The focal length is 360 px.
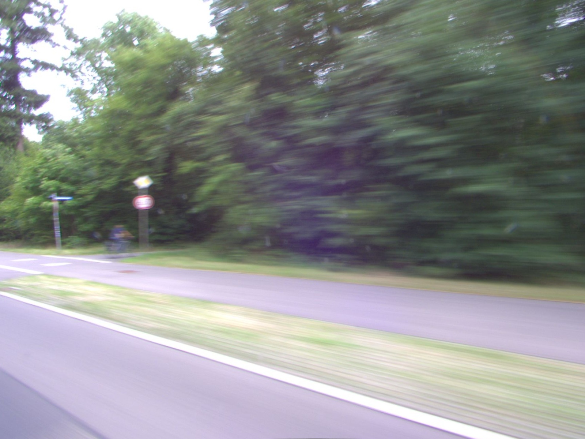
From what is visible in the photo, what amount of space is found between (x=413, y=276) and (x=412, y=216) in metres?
1.68

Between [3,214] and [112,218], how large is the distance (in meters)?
16.8

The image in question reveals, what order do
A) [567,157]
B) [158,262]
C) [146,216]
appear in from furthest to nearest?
[146,216] > [158,262] > [567,157]

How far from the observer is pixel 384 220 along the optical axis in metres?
10.9

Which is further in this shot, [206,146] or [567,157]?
[206,146]

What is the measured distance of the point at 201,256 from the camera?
633 inches

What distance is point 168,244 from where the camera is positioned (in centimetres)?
2779

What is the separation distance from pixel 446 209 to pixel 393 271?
2.45 m

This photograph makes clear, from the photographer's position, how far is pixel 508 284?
826 cm

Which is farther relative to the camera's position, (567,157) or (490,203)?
(567,157)

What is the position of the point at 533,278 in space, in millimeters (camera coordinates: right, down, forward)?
(5822, 1363, 8282)

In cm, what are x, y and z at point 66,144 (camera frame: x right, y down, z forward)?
(-1685, -538, 2808)

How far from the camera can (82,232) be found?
27.2m

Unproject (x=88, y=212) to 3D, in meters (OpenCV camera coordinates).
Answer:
(-14.42, -0.50, 26.48)

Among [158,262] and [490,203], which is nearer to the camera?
[490,203]

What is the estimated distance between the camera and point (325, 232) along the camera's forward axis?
1258cm

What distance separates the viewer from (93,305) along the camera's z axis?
24.8 ft

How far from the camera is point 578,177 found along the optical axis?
26.1 feet

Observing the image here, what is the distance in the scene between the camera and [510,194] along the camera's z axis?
8.40 m

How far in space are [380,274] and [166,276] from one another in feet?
21.7

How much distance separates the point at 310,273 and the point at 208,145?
21.4 ft

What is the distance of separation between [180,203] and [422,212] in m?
26.2

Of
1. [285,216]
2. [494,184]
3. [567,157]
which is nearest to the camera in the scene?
[494,184]
